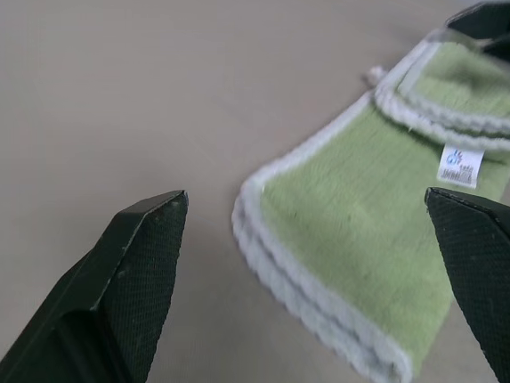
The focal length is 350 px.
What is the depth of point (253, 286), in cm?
15.3
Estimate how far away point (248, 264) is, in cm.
16.0
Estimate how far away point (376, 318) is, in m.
0.155
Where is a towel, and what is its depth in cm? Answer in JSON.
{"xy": [334, 232], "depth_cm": 18.1}
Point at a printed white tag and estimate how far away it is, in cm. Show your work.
Pixel: (458, 169)
Endpoints: (441, 161), (478, 170)
Size in the image = √((478 - 441)² + (170 - 161)²) = 38 px
True size ≈ 2.4 cm
Depth = focal length × true size / size in the image = 350 × 2.4 / 38 = 22.1 cm
